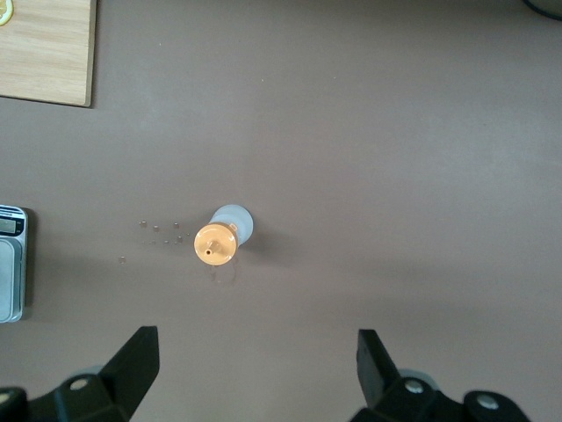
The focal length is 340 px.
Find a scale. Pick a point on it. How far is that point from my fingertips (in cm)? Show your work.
Where the fingertips would meet: at (260, 336), depth ≈ 16.4 cm
Scale: at (12, 215), depth ≈ 56.8 cm
Forward = object depth − fingertip depth = 56.8 − 16.4 = 40.4 cm
Right of the fingertips ≈ -44.6 cm
Down from the fingertips ≈ -5.4 cm
Total distance = √(forward² + right² + down²) = √(40.4² + (-44.6)² + (-5.4)²) = 60.4 cm
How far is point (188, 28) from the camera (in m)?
0.546
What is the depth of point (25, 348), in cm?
61.8
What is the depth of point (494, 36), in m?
0.545
